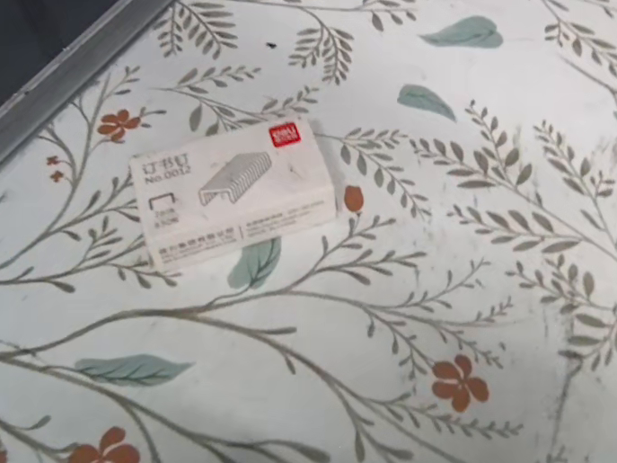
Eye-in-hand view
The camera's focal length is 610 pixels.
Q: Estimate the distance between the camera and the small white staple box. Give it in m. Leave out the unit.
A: 0.172
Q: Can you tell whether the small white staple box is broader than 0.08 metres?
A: No
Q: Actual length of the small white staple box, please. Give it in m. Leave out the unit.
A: 0.053
